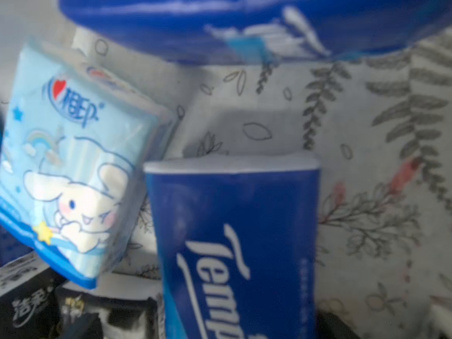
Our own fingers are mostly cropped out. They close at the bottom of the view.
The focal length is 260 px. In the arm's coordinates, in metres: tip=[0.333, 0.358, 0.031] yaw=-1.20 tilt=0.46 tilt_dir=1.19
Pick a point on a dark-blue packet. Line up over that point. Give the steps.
Dark-blue packet: at (238, 270)
Going straight down, the gripper lands at: (209, 327)
Gap right in the image ≈ 0.014 m
Gap up in the image ≈ 0.031 m
Image right, in the arm's axes = (cos(yaw), sin(yaw)) = (cos(-1.20), sin(-1.20)) = (0.362, -0.932)
Image up, in the arm's axes = (-sin(yaw), cos(yaw)) = (0.932, 0.362)
Move = gap right × image right + gap up × image up = 0.014 × (0.362, -0.932) + 0.031 × (0.932, 0.362) = (0.034, -0.002) m
New position = tip + move = (0.333, 0.358) + (0.034, -0.002) = (0.367, 0.356) m
Length of the move = √(0.034² + (-0.002)²) = 0.034 m
Lined up before the move (within 0.02 m)? 0.034 ≥ 0.02, so no
